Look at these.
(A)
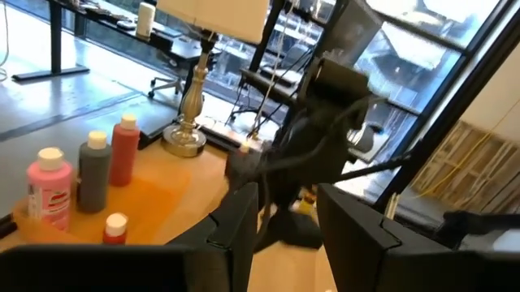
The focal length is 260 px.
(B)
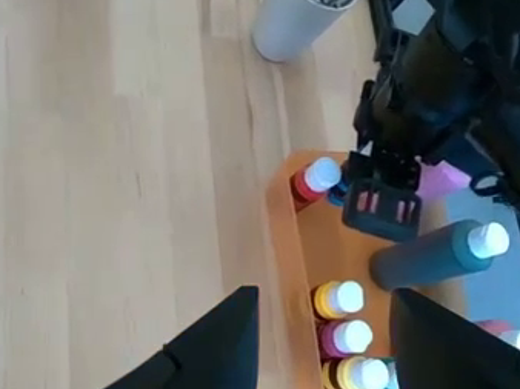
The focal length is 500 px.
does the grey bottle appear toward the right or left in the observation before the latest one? left
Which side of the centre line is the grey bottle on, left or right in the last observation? right
